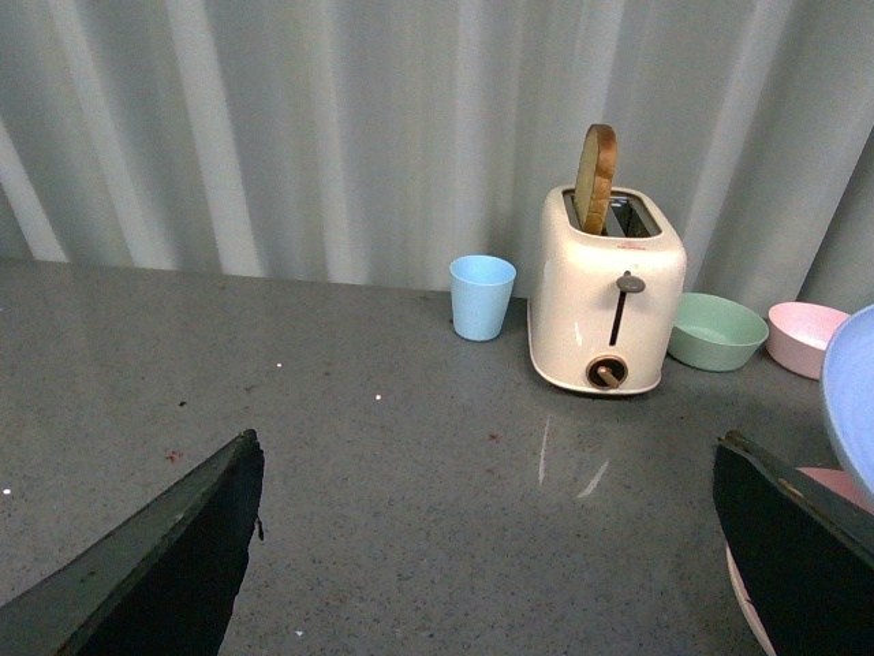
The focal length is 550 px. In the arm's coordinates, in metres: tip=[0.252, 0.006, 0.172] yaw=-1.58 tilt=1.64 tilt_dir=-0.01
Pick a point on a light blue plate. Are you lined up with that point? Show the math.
Light blue plate: at (848, 368)
Spot straight below the gripper: below the image
Gap right in the image ≈ 0.230 m
Gap up in the image ≈ 0.189 m
Image right, in the arm's axes = (cos(yaw), sin(yaw)) = (cos(-1.58), sin(-1.58)) = (-0.009, -1.000)
Image up, in the arm's axes = (-sin(yaw), cos(yaw)) = (1.000, -0.009)
Move = gap right × image right + gap up × image up = 0.230 × (-0.009, -1.000) + 0.189 × (1.000, -0.009) = (0.187, -0.232) m
Goal = tip + move = (0.252, 0.006) + (0.187, -0.232) = (0.439, -0.226) m
Length of the move = √(0.187² + (-0.232)²) = 0.298 m
Lined up (within 0.02 m)? 0.298 ≥ 0.02, so no
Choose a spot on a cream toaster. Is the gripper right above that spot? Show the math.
Cream toaster: at (608, 287)
Spot straight below the gripper: below the image
Gap right in the image ≈ 0.149 m
Gap up in the image ≈ 0.376 m
Image right, in the arm's axes = (cos(yaw), sin(yaw)) = (cos(-1.58), sin(-1.58)) = (-0.009, -1.000)
Image up, in the arm's axes = (-sin(yaw), cos(yaw)) = (1.000, -0.009)
Move = gap right × image right + gap up × image up = 0.149 × (-0.009, -1.000) + 0.376 × (1.000, -0.009) = (0.375, -0.152) m
Goal = tip + move = (0.252, 0.006) + (0.375, -0.152) = (0.627, -0.146) m
Length of the move = √(0.375² + (-0.152)²) = 0.405 m
Lined up (within 0.02 m)? 0.405 ≥ 0.02, so no
